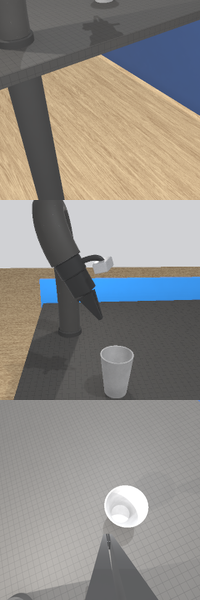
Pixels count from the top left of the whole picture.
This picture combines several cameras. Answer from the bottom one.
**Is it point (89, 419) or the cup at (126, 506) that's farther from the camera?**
Point (89, 419)

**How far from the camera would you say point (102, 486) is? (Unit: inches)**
13.4 in

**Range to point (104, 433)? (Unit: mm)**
399 mm

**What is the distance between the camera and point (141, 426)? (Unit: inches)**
15.5 in

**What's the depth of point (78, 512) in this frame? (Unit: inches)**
12.7 in

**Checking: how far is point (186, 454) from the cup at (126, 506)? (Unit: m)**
0.270 m

